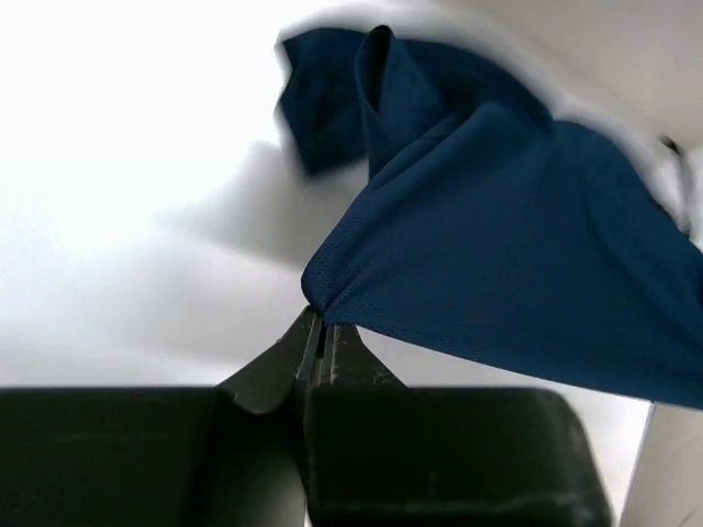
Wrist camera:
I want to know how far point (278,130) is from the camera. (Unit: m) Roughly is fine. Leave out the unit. 0.48
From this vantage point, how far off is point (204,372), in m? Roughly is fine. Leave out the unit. 0.47
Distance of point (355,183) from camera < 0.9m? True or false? true
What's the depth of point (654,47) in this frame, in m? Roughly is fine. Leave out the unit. 0.50
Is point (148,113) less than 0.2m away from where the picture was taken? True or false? false
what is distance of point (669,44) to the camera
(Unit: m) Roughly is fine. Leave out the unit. 0.49
